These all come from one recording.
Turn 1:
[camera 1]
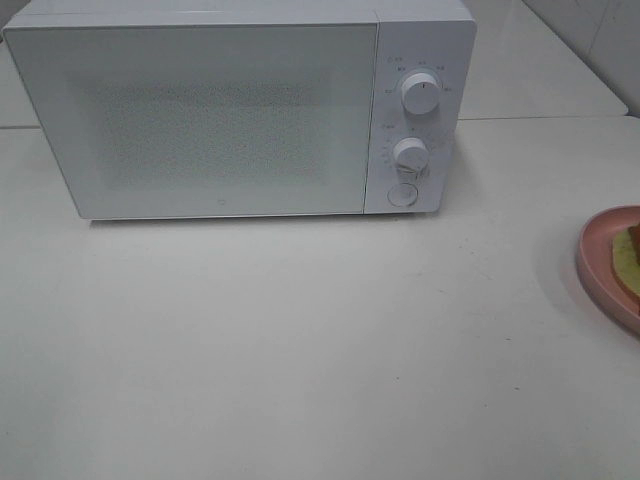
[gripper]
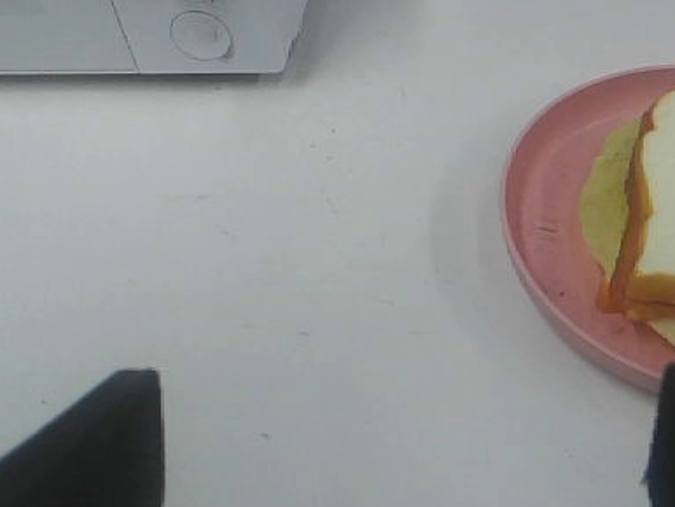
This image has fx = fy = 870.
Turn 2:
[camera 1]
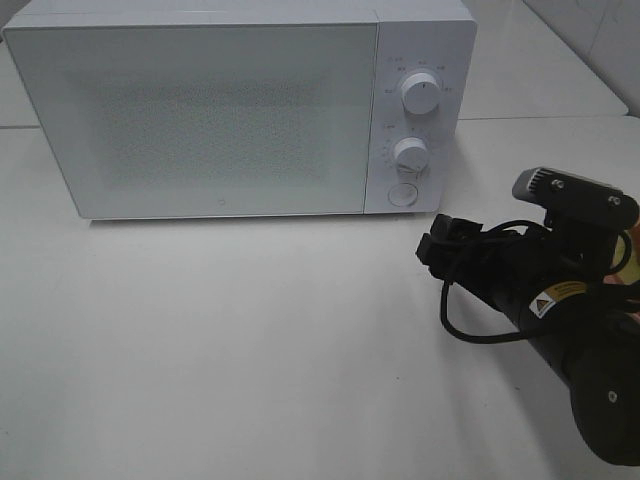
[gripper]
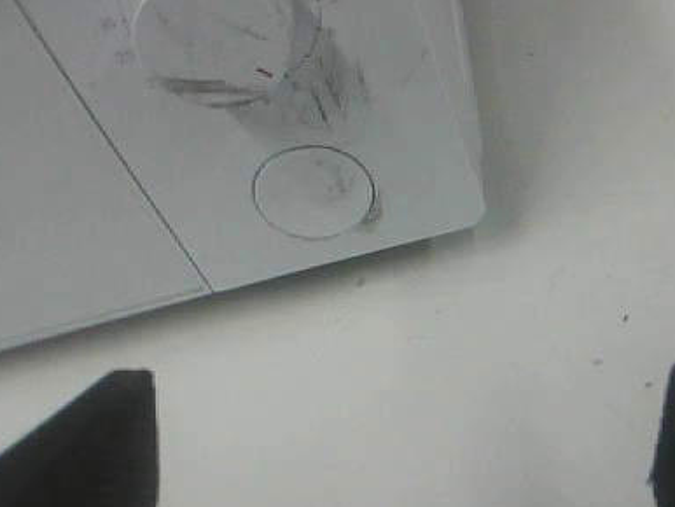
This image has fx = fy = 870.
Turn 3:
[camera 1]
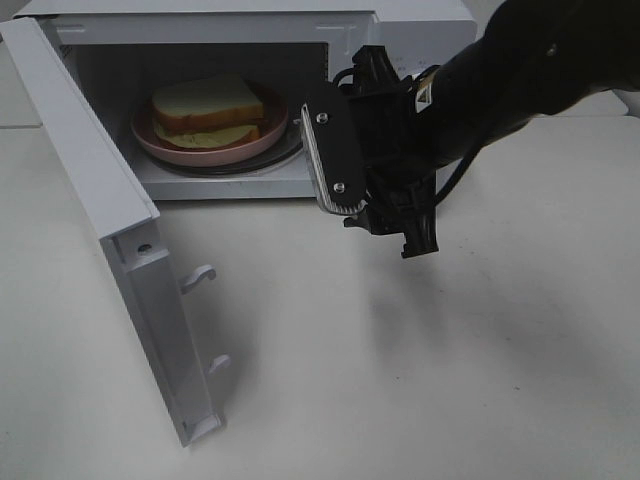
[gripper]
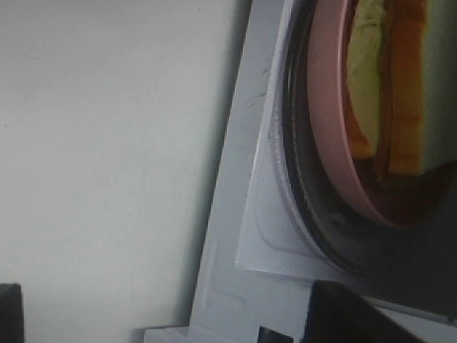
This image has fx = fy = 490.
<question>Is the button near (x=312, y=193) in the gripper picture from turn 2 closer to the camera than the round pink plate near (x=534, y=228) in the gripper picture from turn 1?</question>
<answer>Yes.</answer>
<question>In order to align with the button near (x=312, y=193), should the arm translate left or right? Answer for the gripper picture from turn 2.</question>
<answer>left</answer>
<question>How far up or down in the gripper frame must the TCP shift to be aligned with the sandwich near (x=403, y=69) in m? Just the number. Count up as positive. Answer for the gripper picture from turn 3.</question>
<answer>0.031</answer>
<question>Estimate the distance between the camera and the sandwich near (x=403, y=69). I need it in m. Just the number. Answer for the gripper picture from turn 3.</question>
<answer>0.315</answer>
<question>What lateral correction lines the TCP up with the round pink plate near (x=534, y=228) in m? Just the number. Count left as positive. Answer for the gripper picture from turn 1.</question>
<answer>-0.074</answer>
